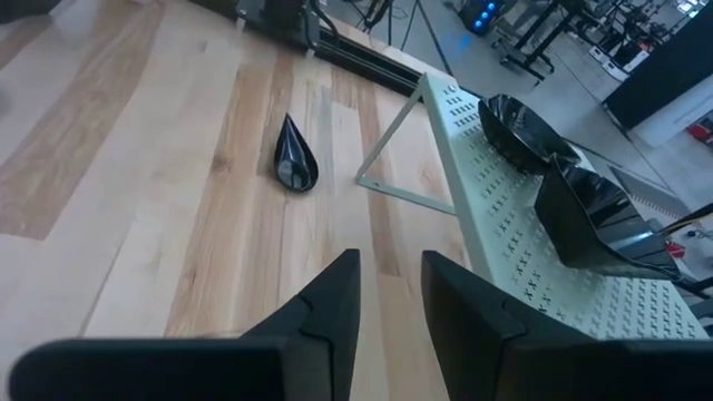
* **the surface at x=189, y=196 distance from lens:** 317mm
* **distance the surface at x=296, y=289 to the surface at x=435, y=164:** 325mm
* **spatial distance the surface at x=189, y=196 to the surface at x=465, y=326:** 298mm
